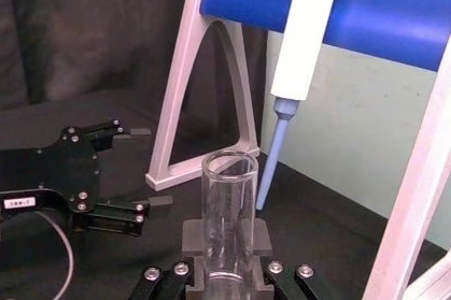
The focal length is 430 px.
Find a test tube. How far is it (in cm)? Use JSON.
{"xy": [229, 170], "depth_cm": 14.2}
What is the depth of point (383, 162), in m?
0.778
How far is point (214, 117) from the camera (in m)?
0.957
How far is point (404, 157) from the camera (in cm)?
74.2
